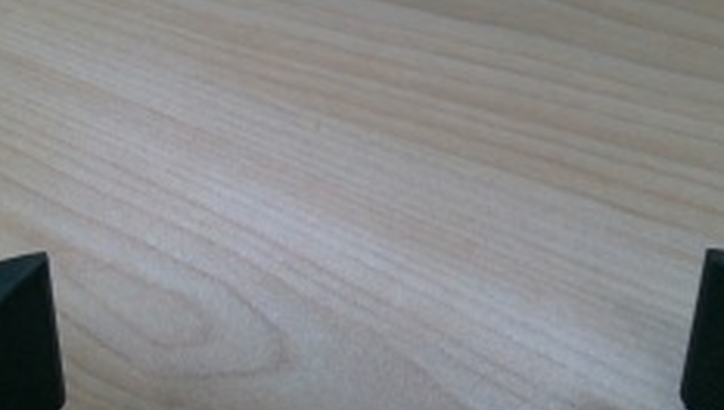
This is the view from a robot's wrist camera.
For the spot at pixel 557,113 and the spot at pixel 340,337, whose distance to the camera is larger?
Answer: The spot at pixel 557,113
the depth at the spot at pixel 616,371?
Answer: 13.7 centimeters
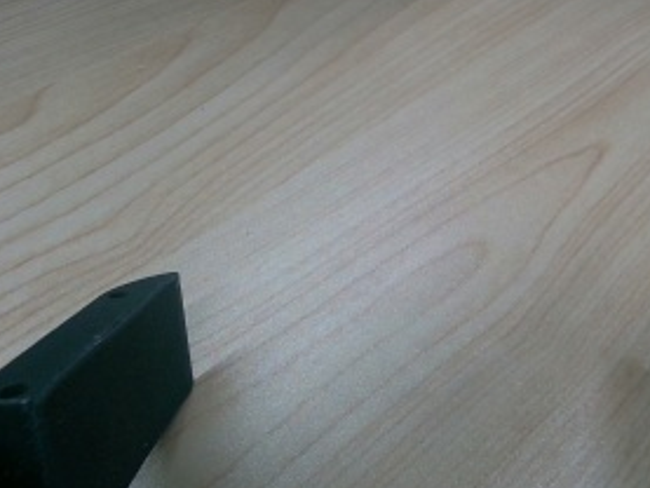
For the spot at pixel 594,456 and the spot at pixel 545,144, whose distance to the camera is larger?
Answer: The spot at pixel 545,144
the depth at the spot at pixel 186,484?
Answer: 9.4 centimeters
